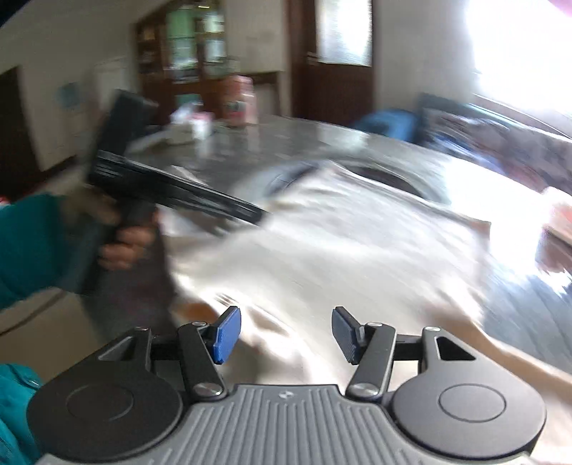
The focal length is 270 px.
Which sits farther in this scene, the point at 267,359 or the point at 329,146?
the point at 329,146

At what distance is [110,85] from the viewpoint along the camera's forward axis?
271.2 centimetres

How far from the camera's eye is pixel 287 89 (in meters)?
2.24

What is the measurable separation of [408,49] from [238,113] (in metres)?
1.68

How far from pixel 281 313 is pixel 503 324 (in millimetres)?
211

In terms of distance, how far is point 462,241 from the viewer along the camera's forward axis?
26.8 centimetres

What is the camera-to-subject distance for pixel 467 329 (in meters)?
0.17

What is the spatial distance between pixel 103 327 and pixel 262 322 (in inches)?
6.33

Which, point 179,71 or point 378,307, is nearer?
point 378,307

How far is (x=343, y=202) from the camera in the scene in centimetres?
34.9

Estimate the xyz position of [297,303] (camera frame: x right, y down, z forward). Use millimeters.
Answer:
(9, 45, 213)

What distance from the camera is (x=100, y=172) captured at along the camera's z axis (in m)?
0.16

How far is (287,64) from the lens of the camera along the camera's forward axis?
2.08 m

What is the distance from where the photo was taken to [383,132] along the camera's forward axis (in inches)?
45.77

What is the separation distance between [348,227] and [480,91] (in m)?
2.13

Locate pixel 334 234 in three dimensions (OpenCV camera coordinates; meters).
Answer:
(0.054, -0.015, 0.293)

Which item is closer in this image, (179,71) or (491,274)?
(491,274)

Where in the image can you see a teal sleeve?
(25, 247)
